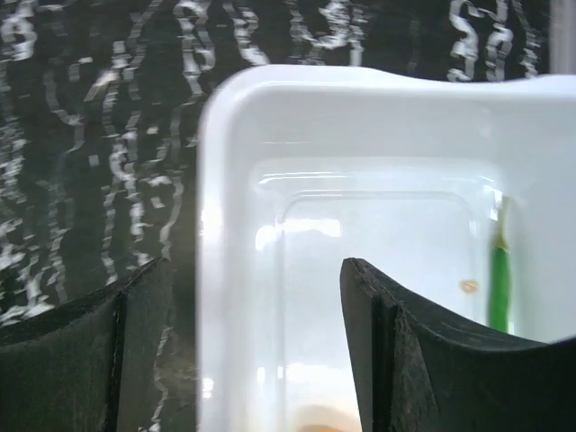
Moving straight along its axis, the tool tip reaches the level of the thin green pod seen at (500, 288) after 10.1cm.
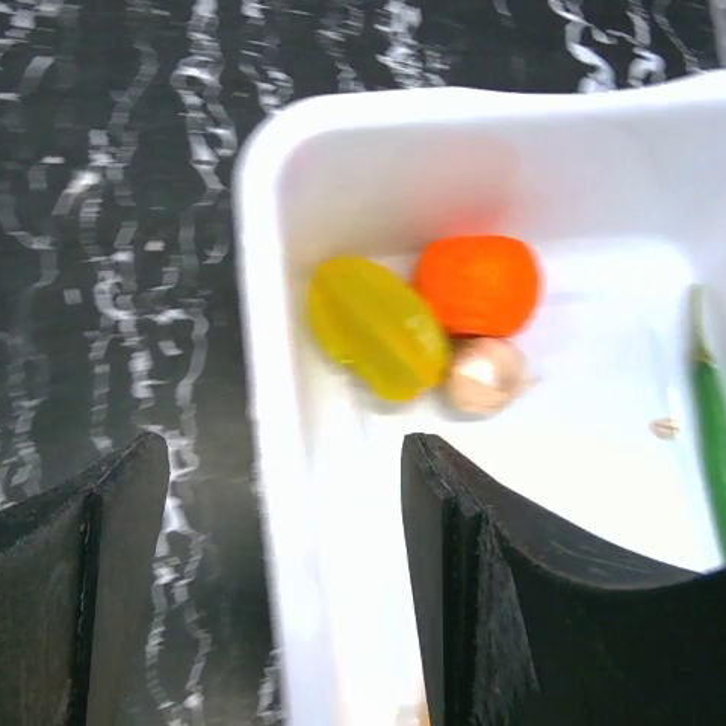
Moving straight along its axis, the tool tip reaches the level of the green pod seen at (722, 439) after 13.1cm.
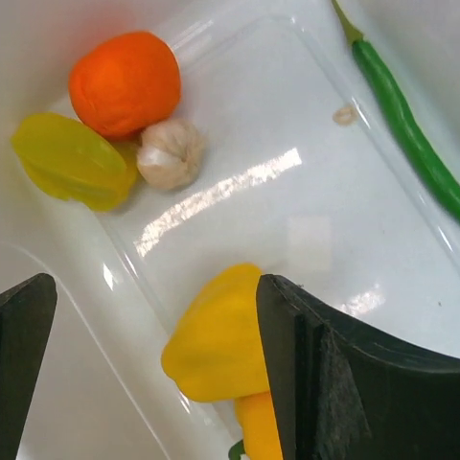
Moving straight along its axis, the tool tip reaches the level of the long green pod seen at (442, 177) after 11.2cm.
